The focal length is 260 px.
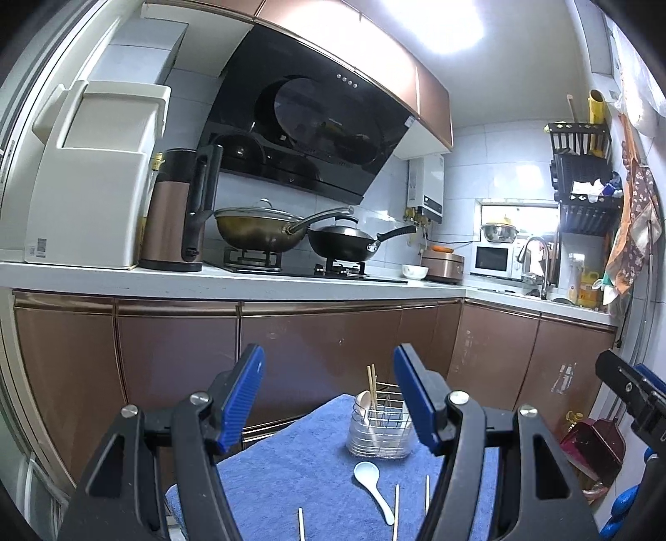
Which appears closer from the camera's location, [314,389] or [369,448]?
[369,448]

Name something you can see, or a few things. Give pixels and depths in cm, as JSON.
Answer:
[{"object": "spoon", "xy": [373, 485], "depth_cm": 34.9}, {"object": "white counter", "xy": [208, 280], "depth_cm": 44.6}]

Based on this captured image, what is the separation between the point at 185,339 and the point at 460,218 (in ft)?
6.51

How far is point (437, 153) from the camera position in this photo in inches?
56.12

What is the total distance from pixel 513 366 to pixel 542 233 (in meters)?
1.01

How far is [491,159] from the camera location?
155.4 cm

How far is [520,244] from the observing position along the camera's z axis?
137.6 cm

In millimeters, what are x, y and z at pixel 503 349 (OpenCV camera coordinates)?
(874, 349, 1037)

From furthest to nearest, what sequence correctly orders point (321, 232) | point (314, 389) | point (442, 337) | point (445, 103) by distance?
point (445, 103)
point (442, 337)
point (321, 232)
point (314, 389)

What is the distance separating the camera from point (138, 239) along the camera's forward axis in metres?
0.43

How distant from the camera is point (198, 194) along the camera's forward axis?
0.43 meters

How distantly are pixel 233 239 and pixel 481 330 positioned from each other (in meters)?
1.22

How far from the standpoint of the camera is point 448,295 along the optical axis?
3.537ft

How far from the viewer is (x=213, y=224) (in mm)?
924

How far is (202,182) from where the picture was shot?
42.9cm

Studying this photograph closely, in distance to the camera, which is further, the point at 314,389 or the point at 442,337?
the point at 442,337

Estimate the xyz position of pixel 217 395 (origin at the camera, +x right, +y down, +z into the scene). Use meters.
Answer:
(-0.042, 0.043, 0.082)

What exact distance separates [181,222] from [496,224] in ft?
6.08
